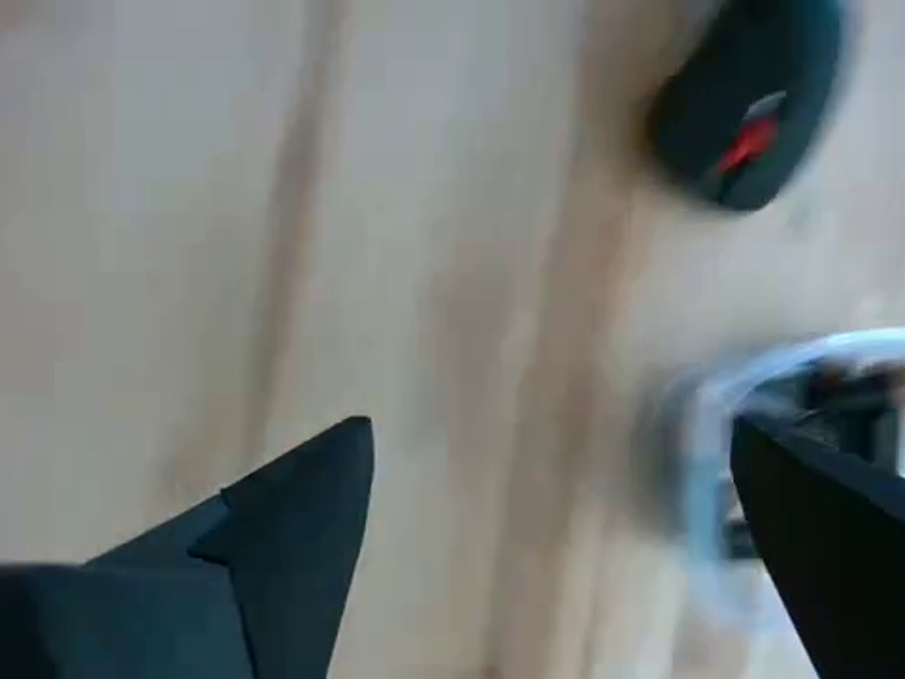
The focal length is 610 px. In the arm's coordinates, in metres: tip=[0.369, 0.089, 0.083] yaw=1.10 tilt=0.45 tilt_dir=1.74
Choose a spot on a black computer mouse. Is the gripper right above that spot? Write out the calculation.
Black computer mouse: at (747, 104)
Spot straight below the gripper: (432, 372)
Offset right in the image ≈ 0.101 m
Offset up in the image ≈ 0.087 m
Image right, in the arm's axes = (cos(yaw), sin(yaw)) = (cos(1.10), sin(1.10)) = (0.454, 0.891)
Image up, in the arm's axes = (-sin(yaw), cos(yaw)) = (-0.891, 0.454)
Move = offset right · image right + offset up · image up = 0.101 · (0.454, 0.891) + 0.087 · (-0.891, 0.454) = (-0.032, 0.129) m
Target = tip + move = (0.369, 0.089) + (-0.032, 0.129) = (0.337, 0.218) m
Length of the move = √((-0.032)² + 0.129²) = 0.133 m
Lined up (within 0.02 m)? 0.133 ≥ 0.02, so no
